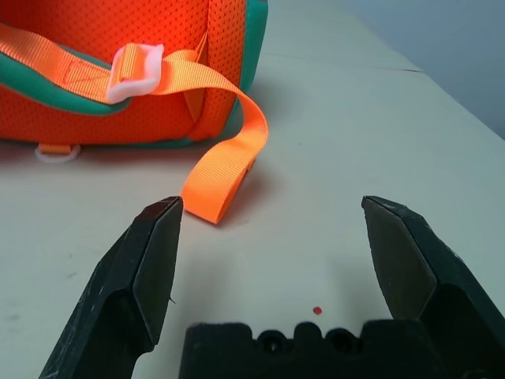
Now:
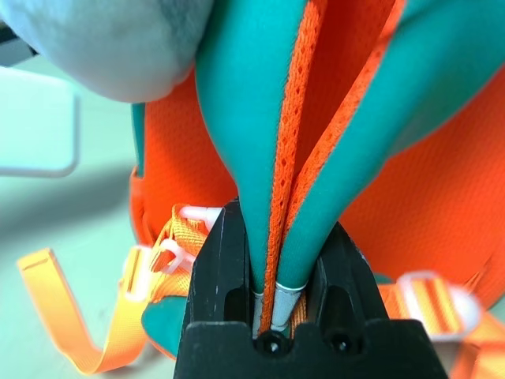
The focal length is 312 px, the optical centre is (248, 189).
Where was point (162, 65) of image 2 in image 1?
out of view
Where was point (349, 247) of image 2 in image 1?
on the gripper
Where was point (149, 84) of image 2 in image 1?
out of view
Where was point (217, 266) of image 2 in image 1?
on the gripper
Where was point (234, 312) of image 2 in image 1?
on the gripper
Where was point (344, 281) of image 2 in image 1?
on the gripper
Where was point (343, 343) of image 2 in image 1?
on the gripper
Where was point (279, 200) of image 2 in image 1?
out of view
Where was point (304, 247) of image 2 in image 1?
out of view
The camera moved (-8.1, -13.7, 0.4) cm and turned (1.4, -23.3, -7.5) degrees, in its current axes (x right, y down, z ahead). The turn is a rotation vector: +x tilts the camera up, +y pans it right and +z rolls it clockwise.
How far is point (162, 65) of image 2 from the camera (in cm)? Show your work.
Same point in image 1: out of view, so can't triangulate
Estimated depth ≈ 9.6 cm
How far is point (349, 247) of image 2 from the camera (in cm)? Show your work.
Same point in image 1: it moves with the camera, so can't triangulate
Estimated depth ≈ 9.0 cm
